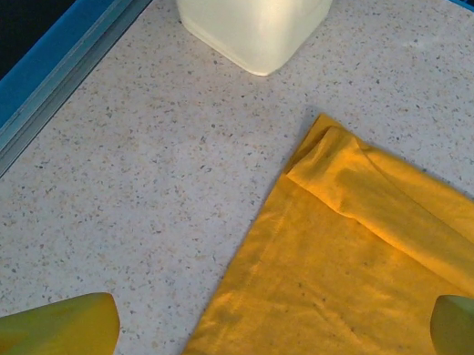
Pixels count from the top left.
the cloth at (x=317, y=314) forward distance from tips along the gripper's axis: 12.7 cm
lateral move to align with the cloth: right by 3.4 cm
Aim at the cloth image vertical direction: down
